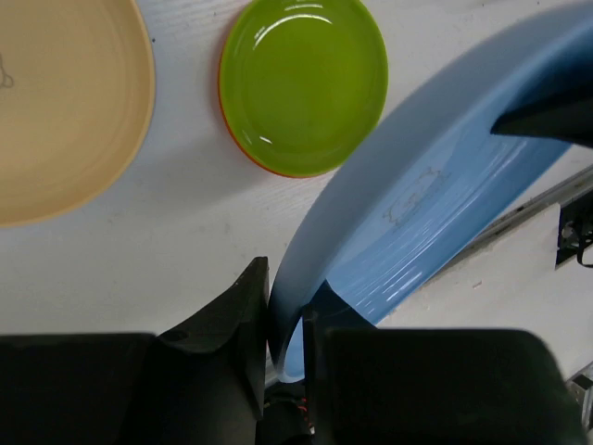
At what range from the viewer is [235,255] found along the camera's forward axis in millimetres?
346

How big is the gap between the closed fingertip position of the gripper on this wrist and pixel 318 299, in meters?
0.053

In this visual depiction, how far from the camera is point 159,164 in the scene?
288mm

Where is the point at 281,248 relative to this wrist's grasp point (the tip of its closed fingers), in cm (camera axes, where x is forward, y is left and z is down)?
(21.5, 1.2, 0.5)

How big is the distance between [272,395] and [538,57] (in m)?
0.428

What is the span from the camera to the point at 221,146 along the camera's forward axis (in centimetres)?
30.4

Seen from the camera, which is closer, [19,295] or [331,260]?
[331,260]

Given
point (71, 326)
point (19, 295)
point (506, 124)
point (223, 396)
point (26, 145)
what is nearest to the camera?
point (223, 396)

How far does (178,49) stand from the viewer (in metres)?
0.265

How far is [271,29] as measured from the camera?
27.6cm

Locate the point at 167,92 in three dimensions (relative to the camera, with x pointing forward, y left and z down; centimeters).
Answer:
(27.1, 9.9, -10.2)

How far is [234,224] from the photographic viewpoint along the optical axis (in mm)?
334

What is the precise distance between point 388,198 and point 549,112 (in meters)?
0.113

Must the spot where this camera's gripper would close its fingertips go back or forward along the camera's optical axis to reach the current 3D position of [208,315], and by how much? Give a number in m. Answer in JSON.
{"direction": "back", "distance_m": 0.062}

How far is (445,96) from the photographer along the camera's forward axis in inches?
3.67

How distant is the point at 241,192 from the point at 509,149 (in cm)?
21.0

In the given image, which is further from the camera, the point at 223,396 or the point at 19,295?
the point at 19,295

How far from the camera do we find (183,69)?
27.1cm

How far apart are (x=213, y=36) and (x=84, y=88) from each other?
99 millimetres

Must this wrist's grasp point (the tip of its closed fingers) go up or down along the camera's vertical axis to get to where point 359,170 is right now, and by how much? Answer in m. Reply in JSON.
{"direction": "up", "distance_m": 0.032}

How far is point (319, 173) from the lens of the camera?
13.05 inches

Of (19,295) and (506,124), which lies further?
(19,295)

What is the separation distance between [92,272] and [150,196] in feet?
0.261

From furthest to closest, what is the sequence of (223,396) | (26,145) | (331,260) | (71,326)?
1. (71,326)
2. (26,145)
3. (331,260)
4. (223,396)

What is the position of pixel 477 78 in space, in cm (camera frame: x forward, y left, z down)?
(8.9, -4.4, -3.7)

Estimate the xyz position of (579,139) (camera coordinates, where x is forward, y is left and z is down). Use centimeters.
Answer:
(16.8, -13.2, -4.1)

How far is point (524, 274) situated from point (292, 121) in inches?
18.75
